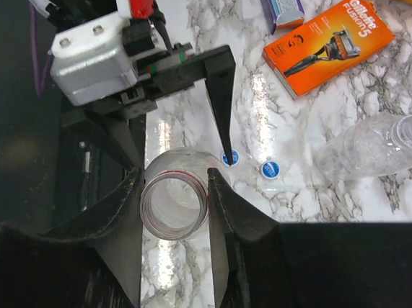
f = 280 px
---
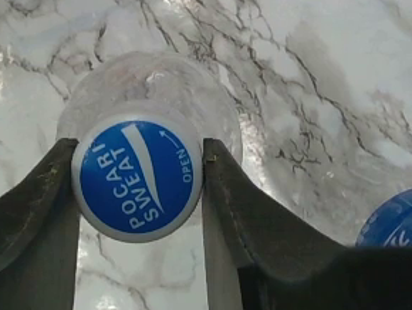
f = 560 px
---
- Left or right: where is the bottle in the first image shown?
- right
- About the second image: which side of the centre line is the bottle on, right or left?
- left
